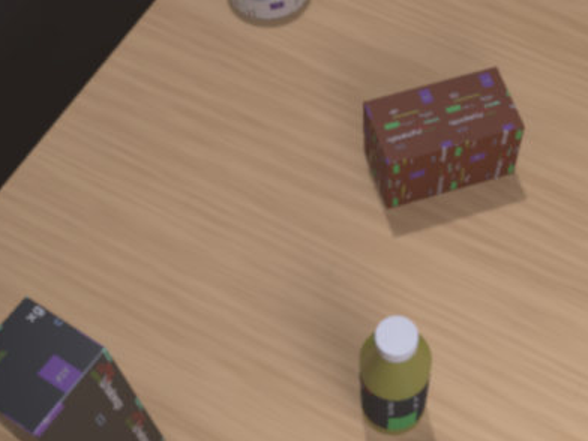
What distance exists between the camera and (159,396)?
2.785 ft

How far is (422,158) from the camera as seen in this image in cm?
86.0

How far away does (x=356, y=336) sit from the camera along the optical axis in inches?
33.93

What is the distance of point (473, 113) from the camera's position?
87.2 centimetres

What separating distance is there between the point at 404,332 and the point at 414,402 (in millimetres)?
84

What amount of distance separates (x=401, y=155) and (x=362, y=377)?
0.209 meters

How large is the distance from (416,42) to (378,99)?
0.153m

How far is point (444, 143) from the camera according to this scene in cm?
85.9

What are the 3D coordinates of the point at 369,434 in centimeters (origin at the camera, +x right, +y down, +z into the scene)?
(6.2, 17.6, 81.9)

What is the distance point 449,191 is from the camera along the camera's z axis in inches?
36.36

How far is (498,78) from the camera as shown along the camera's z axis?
888mm

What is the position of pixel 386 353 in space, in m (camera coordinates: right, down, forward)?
(0.064, 0.092, 0.695)

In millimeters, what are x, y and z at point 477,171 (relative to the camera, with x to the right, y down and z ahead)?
(167, -45, 907)

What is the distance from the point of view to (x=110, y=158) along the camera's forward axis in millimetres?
968

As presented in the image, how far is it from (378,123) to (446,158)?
2.58 inches

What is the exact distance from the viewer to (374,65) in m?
1.001
